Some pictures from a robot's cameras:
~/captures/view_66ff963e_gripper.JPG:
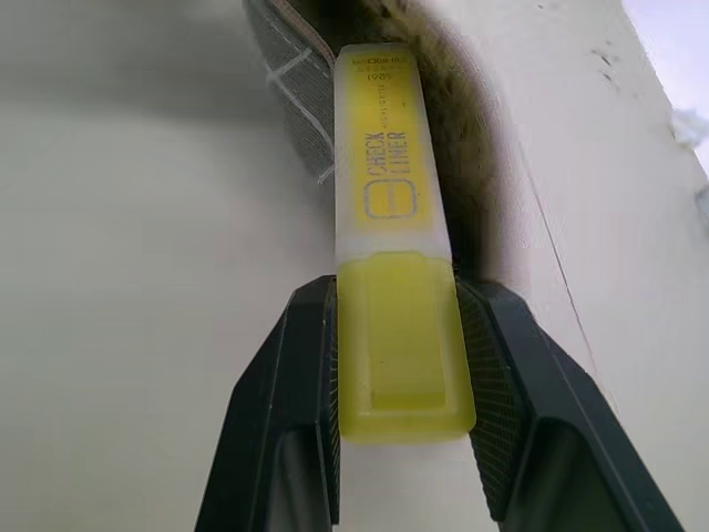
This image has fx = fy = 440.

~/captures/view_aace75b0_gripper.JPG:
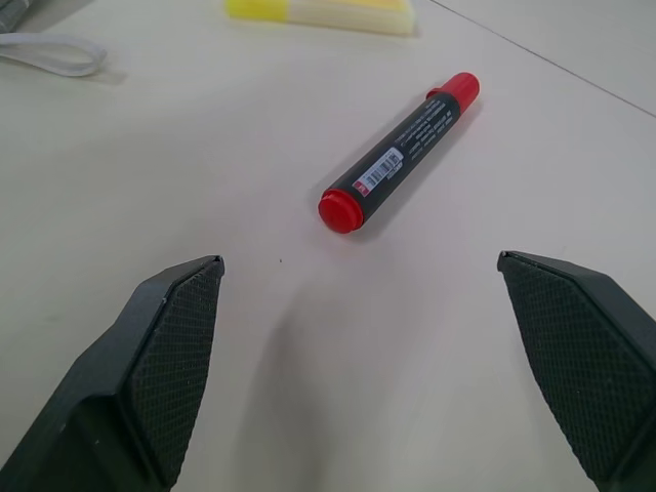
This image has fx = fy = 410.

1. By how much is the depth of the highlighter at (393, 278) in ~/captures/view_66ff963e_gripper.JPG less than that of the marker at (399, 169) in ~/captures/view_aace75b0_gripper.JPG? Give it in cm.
7.6
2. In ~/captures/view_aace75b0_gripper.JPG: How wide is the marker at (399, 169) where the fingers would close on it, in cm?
1.8
